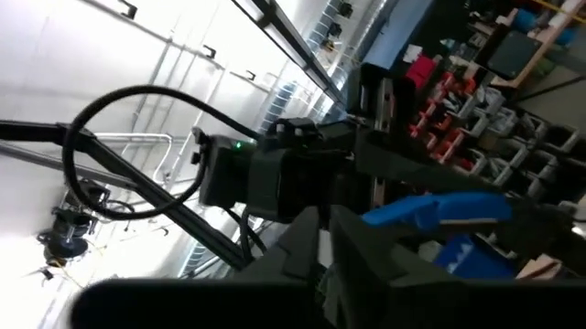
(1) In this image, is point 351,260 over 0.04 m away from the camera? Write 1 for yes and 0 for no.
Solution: 1
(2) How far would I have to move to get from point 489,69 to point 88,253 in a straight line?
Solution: Around 3.66 m.
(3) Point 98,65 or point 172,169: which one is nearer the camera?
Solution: Point 98,65.
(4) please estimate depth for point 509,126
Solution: Around 1.82 m.
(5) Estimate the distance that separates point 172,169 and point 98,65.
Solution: Around 1.62 m.
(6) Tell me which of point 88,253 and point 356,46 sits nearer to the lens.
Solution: Point 88,253.
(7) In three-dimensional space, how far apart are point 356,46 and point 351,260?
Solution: Around 4.74 m.
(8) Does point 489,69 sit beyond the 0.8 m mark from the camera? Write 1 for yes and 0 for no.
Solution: 1
